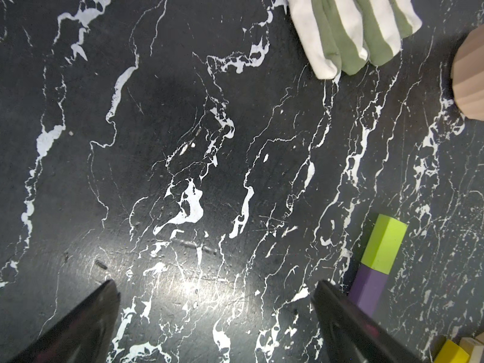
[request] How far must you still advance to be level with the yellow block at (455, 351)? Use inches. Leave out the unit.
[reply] 3.6
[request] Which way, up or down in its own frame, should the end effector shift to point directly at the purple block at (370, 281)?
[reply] down
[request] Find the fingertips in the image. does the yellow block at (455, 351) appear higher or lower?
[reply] lower
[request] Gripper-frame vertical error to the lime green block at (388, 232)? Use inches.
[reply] down: 2.8
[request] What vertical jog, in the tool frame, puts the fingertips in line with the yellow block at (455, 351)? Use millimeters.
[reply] down: 250
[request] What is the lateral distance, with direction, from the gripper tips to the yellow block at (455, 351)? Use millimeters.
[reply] right: 335
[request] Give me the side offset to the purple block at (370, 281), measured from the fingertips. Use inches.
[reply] right: 6.8
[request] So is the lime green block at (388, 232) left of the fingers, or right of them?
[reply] right
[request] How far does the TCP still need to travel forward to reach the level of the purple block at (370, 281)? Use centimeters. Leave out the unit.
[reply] 9.6
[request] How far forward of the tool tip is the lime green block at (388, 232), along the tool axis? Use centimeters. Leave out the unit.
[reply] 11.9
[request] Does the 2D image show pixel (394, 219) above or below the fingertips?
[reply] above
